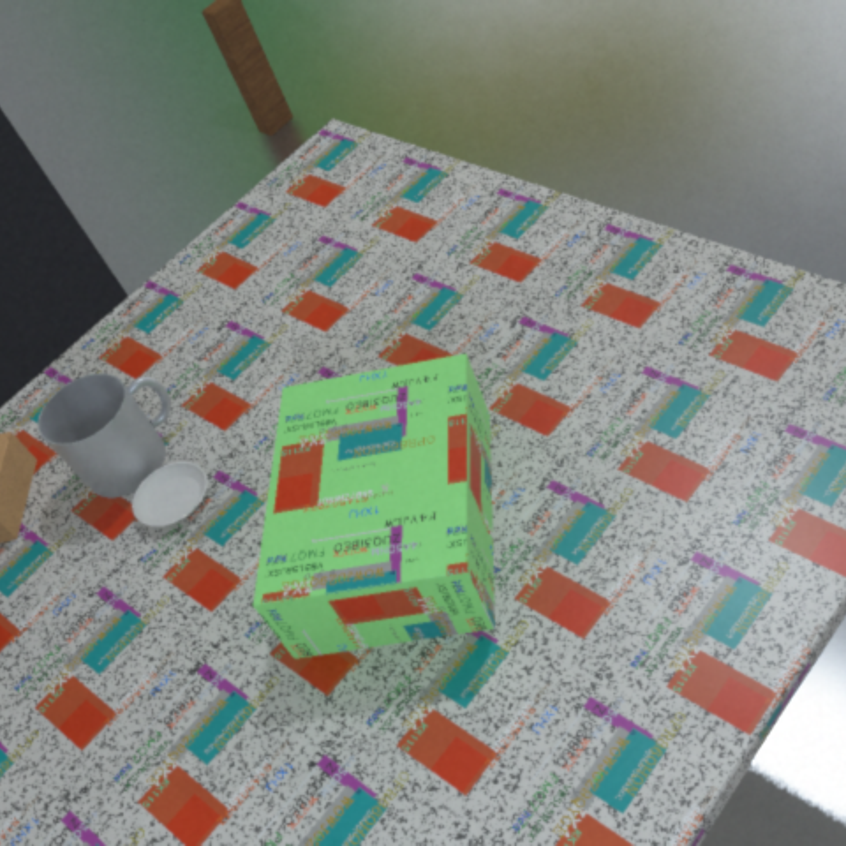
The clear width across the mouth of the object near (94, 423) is 9.0 cm.
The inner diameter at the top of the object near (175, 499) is 7.5 cm.
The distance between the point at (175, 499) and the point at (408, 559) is 34.4 cm.
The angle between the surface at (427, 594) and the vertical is 0°.
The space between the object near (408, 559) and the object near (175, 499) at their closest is 10.8 cm.
